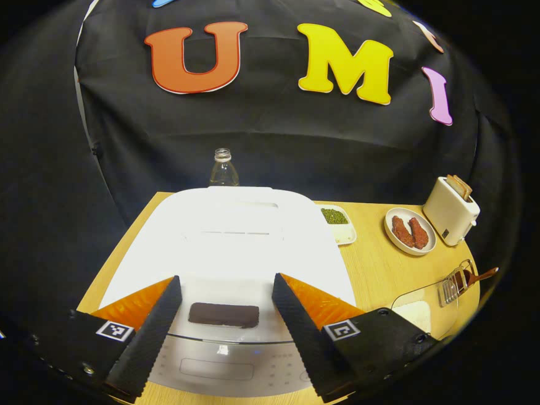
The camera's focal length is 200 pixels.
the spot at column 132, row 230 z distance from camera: 16.9 in.
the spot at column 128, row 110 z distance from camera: 16.4 in.
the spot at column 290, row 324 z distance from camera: 4.0 in.
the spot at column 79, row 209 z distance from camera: 17.0 in.
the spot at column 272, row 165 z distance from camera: 23.7 in.
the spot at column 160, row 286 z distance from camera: 4.6 in.
